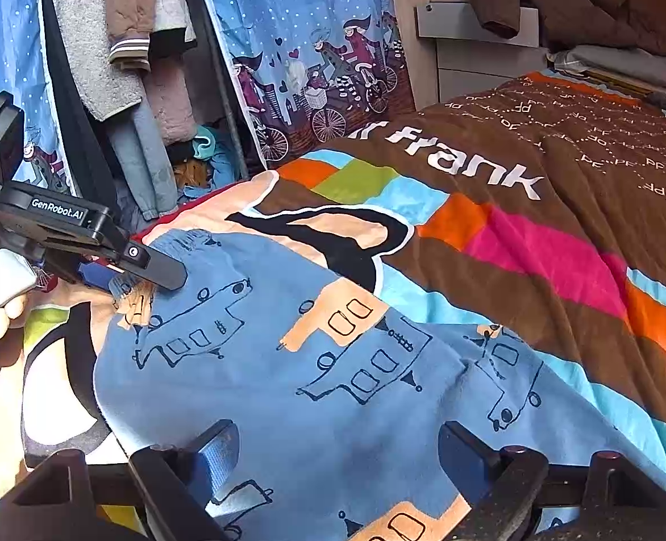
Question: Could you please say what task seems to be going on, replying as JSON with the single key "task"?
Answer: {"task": "handling a garment laid out on a bed, possibly to fold or straighten it"}

Question: Say how far the pants at x=334, y=367 is from the surface at x=123, y=296.
Answer: 0.155 meters

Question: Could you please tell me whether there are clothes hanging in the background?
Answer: Yes, there are.

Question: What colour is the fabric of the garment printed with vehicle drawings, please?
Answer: The fabric of the garment is mainly blue.

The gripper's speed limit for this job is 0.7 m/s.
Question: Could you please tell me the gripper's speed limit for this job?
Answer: 0.7 m/s

